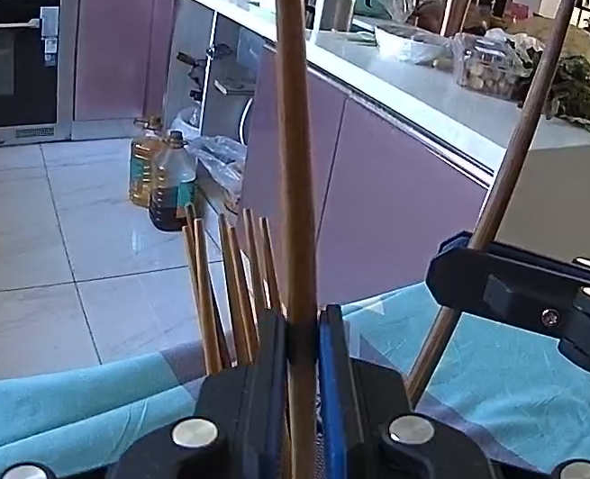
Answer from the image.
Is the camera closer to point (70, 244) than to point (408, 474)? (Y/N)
N
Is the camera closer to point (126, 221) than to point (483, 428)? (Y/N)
N
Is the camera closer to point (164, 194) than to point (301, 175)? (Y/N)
N
